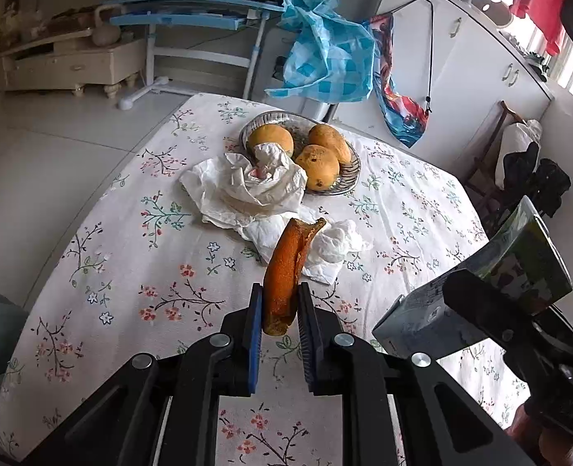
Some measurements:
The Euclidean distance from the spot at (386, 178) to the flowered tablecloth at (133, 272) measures 0.33m.
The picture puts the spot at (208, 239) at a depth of 0.20m.
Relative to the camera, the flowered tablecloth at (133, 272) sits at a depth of 0.16m.
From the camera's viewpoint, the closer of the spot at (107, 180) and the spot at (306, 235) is the spot at (306, 235).
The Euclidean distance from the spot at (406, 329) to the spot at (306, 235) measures 0.09m.
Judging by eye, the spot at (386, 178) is 0.34m from the camera.
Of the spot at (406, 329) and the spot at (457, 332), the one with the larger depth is the spot at (406, 329).
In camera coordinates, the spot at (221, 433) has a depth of 0.12m.
